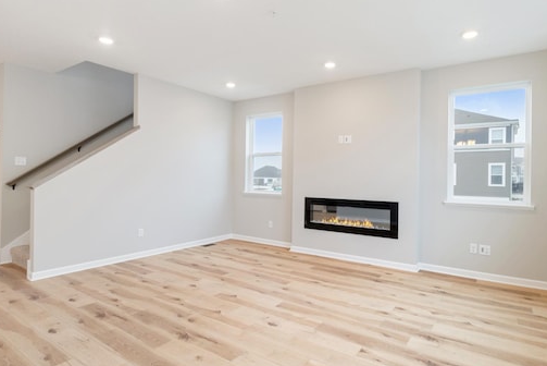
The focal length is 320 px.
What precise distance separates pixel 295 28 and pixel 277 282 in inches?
108

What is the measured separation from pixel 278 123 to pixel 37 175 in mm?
3769

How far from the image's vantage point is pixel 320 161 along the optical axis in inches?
195

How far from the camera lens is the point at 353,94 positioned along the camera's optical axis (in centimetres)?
459

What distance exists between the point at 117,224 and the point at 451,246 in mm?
4505

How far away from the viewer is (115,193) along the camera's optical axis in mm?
4635

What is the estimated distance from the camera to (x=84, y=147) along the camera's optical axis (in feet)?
17.7

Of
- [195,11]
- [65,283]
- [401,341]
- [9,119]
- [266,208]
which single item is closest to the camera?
[401,341]

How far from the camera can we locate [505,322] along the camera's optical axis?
261 cm

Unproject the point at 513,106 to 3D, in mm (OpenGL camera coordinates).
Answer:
(2882, 919, -3577)

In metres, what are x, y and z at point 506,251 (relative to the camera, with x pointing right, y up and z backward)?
(2.72, -0.79, -3.53)

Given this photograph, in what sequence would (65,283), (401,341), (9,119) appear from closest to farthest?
(401,341) → (65,283) → (9,119)

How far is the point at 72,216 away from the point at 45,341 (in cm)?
209

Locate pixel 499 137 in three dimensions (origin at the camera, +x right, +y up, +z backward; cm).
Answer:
(275, 55, -364)

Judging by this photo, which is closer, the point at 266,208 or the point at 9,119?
the point at 9,119

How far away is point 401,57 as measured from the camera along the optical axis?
12.1 ft

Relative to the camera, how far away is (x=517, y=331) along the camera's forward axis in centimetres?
245

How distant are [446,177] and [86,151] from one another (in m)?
5.44

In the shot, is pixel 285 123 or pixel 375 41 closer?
pixel 375 41

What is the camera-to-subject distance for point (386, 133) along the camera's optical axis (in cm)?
429

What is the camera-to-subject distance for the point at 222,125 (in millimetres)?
6113

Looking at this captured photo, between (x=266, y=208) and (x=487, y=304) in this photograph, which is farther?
(x=266, y=208)

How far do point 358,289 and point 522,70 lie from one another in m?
3.13
